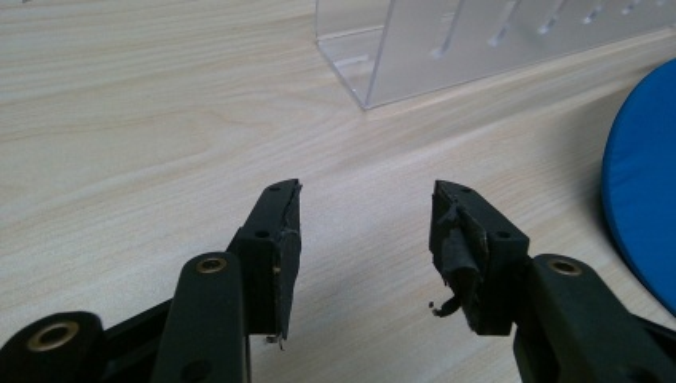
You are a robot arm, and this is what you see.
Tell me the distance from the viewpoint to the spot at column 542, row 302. 62 millimetres
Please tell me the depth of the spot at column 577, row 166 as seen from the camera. 181 millimetres
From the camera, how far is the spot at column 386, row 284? 132 millimetres
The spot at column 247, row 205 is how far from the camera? 144 millimetres
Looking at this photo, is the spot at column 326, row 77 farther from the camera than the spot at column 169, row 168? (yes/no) yes
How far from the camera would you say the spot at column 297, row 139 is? 167 millimetres
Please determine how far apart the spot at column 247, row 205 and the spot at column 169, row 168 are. 39 millimetres
